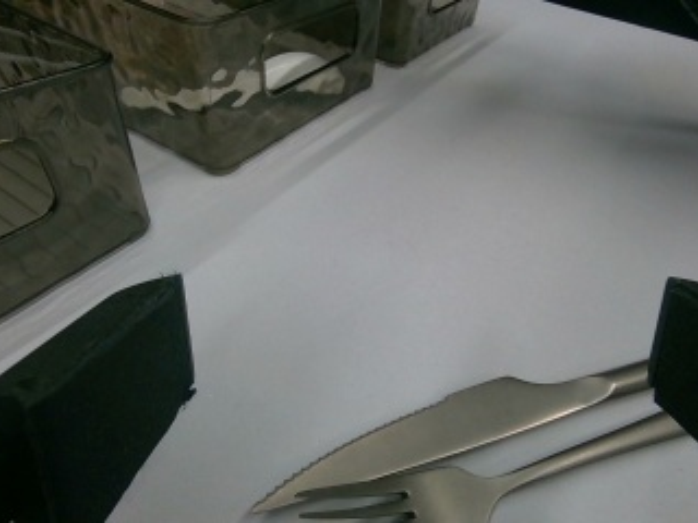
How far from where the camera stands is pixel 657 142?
31.7cm

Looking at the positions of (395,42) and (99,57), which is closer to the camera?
(99,57)

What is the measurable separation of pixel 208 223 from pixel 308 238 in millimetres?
48

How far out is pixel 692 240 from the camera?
9.62 inches

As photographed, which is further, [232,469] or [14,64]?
[14,64]

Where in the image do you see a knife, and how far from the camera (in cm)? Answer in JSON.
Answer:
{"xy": [461, 419], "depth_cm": 16.5}

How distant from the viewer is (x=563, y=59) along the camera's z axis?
40.4cm

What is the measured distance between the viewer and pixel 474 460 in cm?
15.5

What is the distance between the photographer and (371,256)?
219 millimetres

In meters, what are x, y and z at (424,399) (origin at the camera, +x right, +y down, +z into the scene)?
(0.027, 0.050, 0.171)

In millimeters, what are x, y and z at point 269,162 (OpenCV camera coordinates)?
(-43, -55, 263)

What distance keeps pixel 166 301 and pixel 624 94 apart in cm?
40.8

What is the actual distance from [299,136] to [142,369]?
230mm

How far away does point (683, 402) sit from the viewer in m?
0.078

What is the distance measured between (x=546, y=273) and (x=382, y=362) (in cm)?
9.5

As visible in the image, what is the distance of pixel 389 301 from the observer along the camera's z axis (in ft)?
0.659

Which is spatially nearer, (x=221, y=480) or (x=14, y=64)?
(x=221, y=480)

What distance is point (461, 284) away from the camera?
0.692 ft
